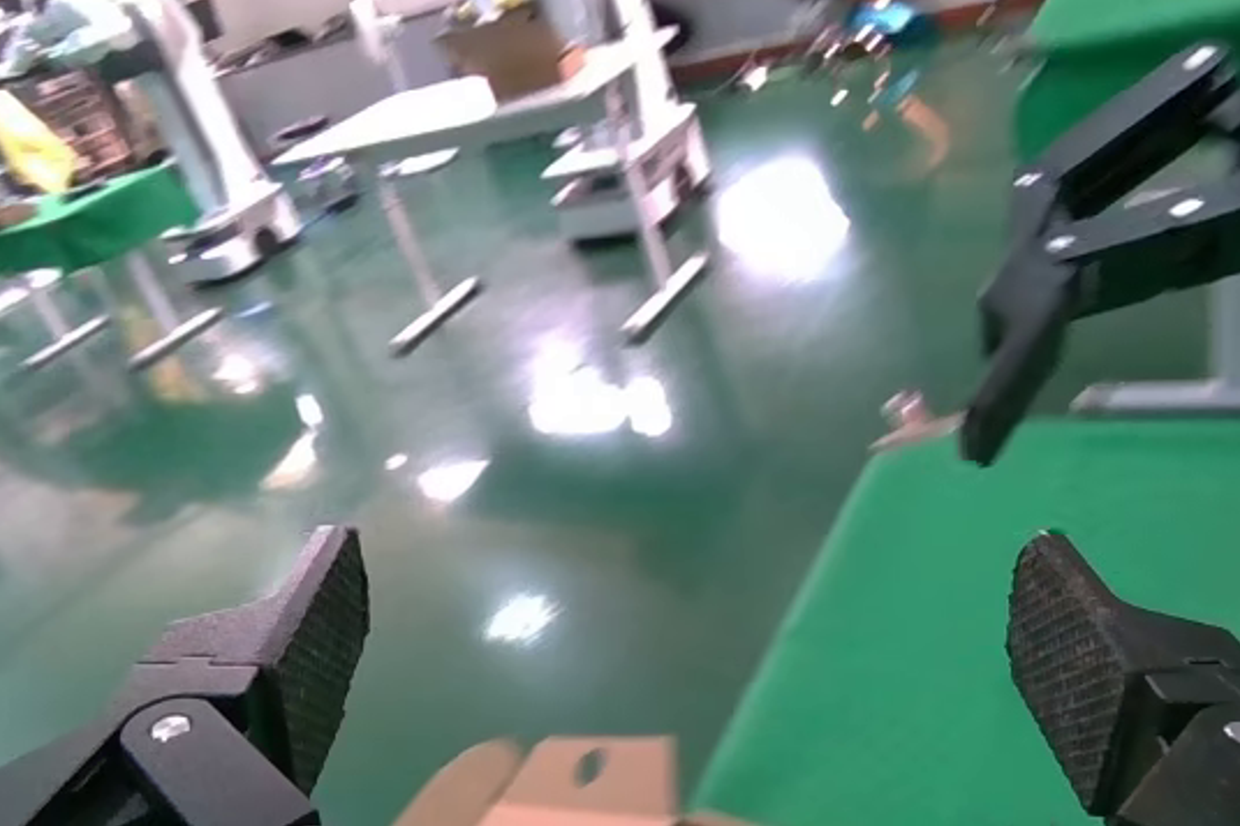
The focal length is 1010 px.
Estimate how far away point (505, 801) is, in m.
0.641
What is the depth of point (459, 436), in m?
2.927
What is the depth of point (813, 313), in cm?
294.9
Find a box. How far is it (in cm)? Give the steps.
Position in the image: (512, 52)
Opposite edges: (457, 69), (562, 41)
Span in pixels = sqrt((562 - 457)**2 + (69 - 41)**2) = 109 px
Actual span ~ 32.7 cm
Depth = focal length * actual span / span in pixels = 1010 * 32.7 / 109 = 303.0 cm
